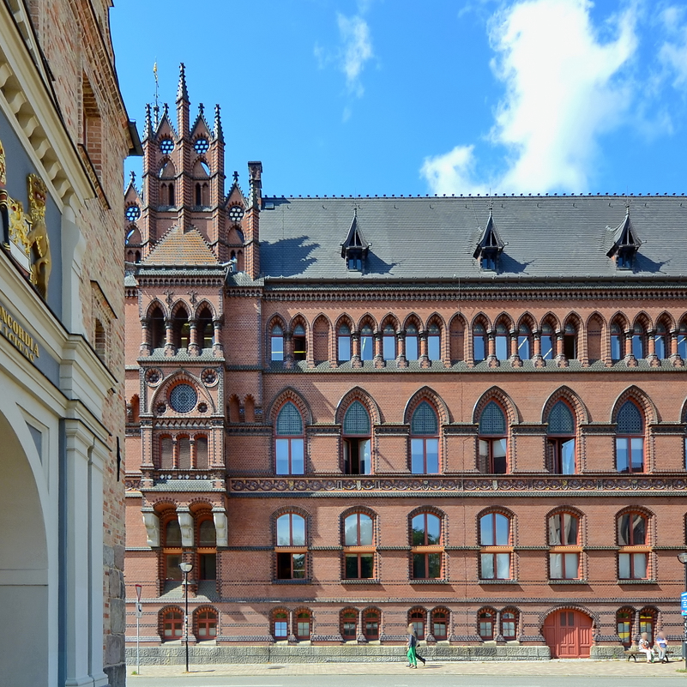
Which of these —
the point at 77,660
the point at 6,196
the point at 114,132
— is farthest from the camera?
the point at 114,132

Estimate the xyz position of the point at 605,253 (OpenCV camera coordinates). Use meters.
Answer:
(11.34, -3.91, 44.86)

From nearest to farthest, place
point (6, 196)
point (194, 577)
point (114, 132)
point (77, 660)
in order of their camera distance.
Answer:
1. point (6, 196)
2. point (77, 660)
3. point (114, 132)
4. point (194, 577)

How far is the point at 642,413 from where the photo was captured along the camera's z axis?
4299cm

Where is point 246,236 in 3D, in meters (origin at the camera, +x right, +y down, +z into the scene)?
(-4.09, -4.52, 42.74)

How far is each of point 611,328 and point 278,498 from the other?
15.6 m

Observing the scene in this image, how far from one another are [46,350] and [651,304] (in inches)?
1318

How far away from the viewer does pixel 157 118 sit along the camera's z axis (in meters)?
43.8

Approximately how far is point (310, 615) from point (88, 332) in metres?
25.2

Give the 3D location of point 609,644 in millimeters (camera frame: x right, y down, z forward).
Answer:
(10508, 11929, 41297)

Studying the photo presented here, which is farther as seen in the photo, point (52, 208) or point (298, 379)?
point (298, 379)

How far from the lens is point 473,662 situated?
39.7 m

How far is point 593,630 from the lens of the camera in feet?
136

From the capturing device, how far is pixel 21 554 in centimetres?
1376

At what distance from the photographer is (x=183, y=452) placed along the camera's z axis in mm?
40390

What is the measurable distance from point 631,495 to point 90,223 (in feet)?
98.5

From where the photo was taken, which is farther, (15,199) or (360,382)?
(360,382)

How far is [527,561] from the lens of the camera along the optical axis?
41368 mm

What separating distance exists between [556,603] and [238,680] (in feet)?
48.7

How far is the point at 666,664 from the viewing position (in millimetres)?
38175

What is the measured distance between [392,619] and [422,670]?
14.6 ft

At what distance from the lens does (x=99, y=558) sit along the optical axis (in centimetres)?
1695

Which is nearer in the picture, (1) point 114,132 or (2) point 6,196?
(2) point 6,196
